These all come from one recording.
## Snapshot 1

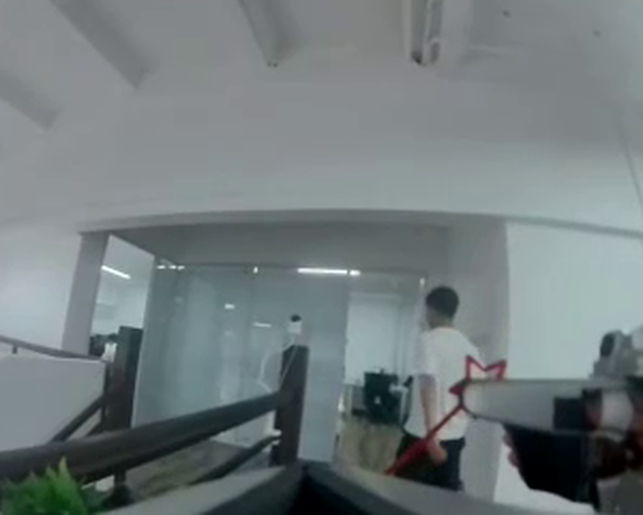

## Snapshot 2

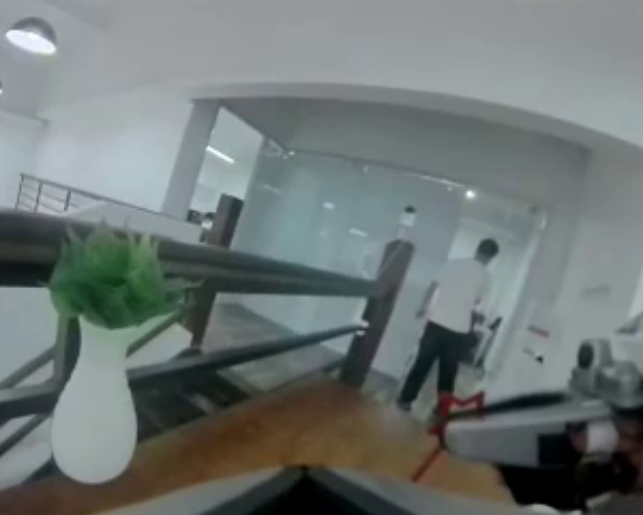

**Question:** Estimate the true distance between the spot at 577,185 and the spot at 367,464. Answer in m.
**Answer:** Around 3.95 metres.

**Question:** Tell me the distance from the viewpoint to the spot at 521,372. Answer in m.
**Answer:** The spot at 521,372 sits about 2.56 metres away.

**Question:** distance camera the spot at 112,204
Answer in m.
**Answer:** The depth is 1.69 metres.

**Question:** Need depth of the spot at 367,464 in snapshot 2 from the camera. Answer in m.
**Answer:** Roughly 0.53 metres.

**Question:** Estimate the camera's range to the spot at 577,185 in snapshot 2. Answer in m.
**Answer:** Its depth is about 3.13 metres.

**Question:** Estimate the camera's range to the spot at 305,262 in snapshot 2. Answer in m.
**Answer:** 4.35 metres from the camera.

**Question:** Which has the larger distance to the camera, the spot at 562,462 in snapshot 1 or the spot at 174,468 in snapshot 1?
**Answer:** I think the spot at 174,468 in snapshot 1.

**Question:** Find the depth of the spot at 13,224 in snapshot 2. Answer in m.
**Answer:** The spot at 13,224 in snapshot 2 sits about 0.26 metres away.

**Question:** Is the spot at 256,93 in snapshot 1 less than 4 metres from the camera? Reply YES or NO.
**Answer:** YES

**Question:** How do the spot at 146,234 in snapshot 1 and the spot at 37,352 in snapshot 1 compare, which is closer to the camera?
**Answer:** The spot at 37,352 in snapshot 1, I think.

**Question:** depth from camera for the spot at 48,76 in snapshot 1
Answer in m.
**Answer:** About 2.64 metres.

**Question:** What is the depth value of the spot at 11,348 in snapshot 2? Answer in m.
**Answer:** Its depth is about 1.22 metres.

